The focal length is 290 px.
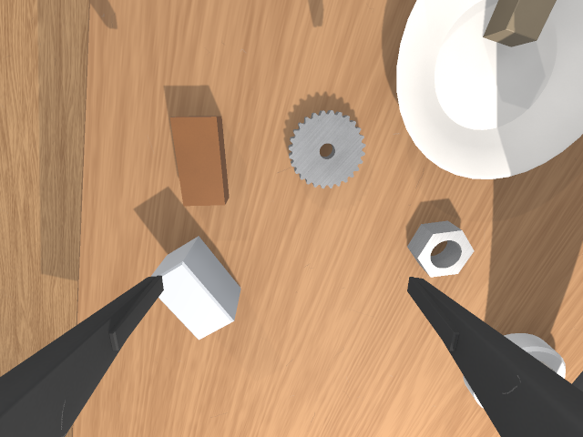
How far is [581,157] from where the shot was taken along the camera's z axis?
225 millimetres

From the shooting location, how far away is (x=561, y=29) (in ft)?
0.617

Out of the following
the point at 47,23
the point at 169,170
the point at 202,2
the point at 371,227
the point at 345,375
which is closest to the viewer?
the point at 202,2

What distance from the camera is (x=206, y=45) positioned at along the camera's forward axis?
0.617 feet

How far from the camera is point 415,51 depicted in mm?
180

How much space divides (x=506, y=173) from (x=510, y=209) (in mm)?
50

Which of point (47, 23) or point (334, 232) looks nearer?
point (334, 232)

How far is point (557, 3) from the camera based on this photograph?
18.2 cm

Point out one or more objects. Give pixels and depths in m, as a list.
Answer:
- plate (489, 88): 0.200 m
- gear (340, 153): 0.205 m
- block (200, 159): 0.196 m
- nut (448, 256): 0.240 m

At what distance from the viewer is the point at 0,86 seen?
738 mm

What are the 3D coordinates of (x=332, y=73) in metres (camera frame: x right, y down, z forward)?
(0.028, -0.098, 0.197)

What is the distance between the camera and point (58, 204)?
853 millimetres

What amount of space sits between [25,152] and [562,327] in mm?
1154

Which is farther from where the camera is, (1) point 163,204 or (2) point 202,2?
(1) point 163,204

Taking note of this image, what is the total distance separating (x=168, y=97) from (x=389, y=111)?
0.505ft

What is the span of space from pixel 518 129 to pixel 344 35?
14.0cm

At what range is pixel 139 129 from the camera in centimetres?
20.5

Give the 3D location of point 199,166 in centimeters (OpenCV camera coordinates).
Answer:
(-6.3, -3.5, 19.7)
